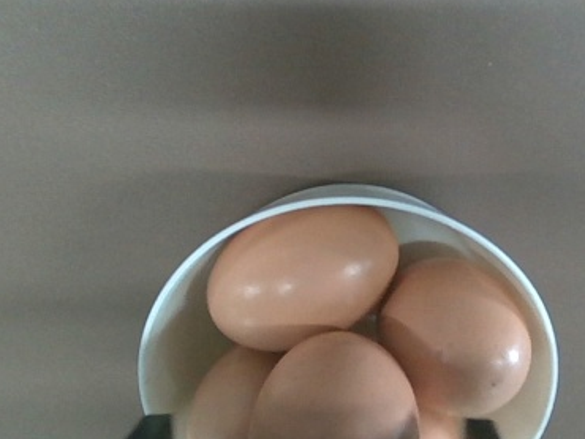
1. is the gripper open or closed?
it looks open
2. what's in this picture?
a white bowl holding several brown eggs sits on a plain grayish-brown surface, with the dark tips of a gripper just visible at the bottom edge.
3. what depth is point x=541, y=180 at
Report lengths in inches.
7.5
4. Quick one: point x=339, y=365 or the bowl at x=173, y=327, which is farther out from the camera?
bowl at x=173, y=327
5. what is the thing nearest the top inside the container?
it's a brown egg lying on its side.
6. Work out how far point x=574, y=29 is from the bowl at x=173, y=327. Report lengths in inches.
5.8
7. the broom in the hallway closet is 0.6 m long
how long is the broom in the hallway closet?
the broom is 0.6 m long.
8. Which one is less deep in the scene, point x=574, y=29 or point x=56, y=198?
point x=574, y=29
